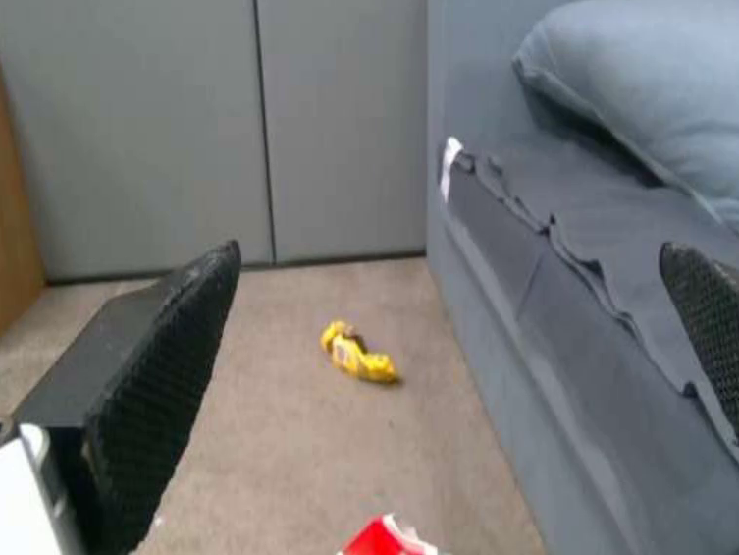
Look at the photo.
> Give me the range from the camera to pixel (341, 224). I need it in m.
About 1.364 m from the camera.
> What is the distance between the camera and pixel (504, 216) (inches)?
The camera is 24.9 in from pixel (504, 216).
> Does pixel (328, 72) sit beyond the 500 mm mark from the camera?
Yep
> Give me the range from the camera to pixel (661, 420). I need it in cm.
Roughly 33.2 cm from the viewpoint.
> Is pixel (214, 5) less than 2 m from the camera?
Yep
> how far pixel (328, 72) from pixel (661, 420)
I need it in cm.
Approximately 103.4 cm.
